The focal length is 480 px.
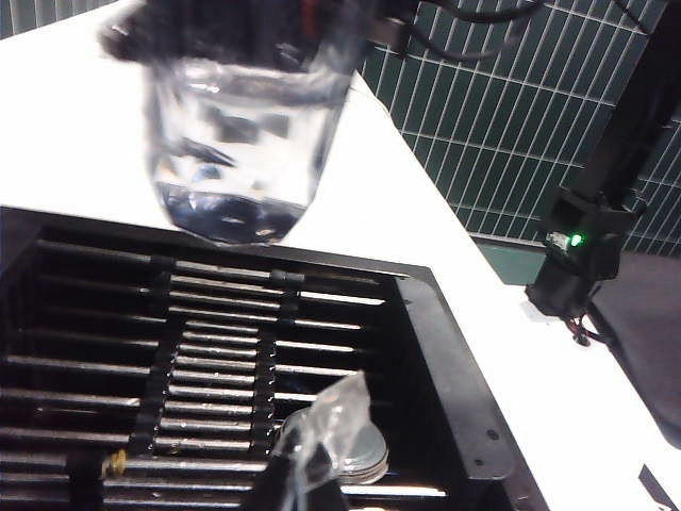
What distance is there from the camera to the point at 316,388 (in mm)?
416

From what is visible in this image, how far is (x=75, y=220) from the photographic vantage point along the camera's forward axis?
411 mm

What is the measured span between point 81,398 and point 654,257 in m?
0.784

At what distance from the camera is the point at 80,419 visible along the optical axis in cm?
34.7

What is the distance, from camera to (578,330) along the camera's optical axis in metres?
0.549

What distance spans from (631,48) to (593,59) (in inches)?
6.74

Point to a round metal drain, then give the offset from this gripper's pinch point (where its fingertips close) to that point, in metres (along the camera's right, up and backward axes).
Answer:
(371, 457), offset (0.025, -0.102, -0.243)

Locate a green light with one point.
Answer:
(575, 240)

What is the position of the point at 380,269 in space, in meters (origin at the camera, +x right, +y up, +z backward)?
(0.029, -0.013, -0.461)

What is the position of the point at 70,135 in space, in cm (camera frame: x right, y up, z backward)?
(-32.4, 14.0, -56.3)

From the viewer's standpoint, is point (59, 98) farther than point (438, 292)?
Yes

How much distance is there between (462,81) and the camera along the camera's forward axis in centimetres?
203.0

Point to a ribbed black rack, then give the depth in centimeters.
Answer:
[214,341], 42.9 centimeters

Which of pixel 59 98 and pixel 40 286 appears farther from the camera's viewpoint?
pixel 59 98

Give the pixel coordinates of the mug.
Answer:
(239, 149)

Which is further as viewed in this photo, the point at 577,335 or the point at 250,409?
the point at 577,335

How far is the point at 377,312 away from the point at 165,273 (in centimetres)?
19.2

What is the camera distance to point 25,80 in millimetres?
675

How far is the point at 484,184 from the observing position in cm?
229.6

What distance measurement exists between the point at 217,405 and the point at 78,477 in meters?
0.130

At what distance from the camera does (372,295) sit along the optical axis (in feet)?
1.505
